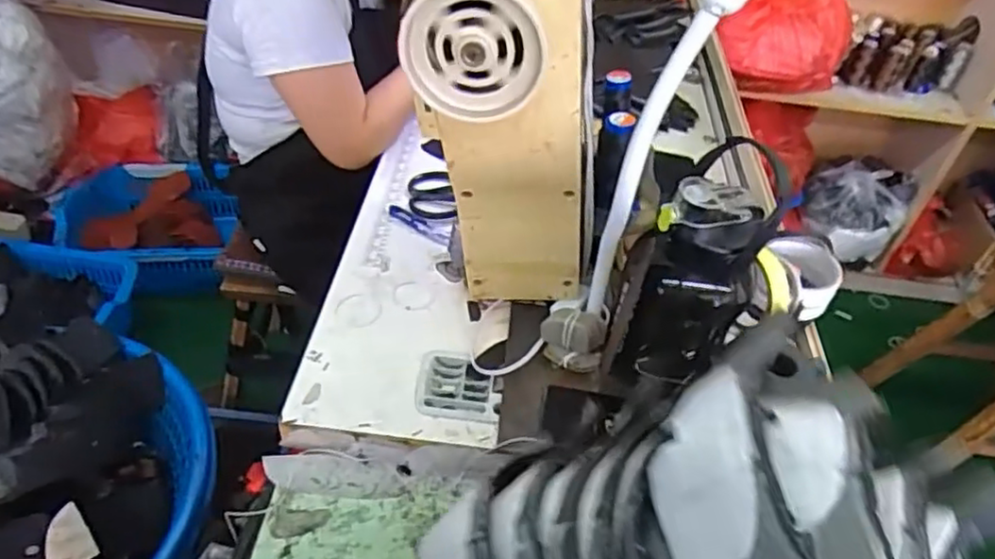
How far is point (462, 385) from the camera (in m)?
0.709
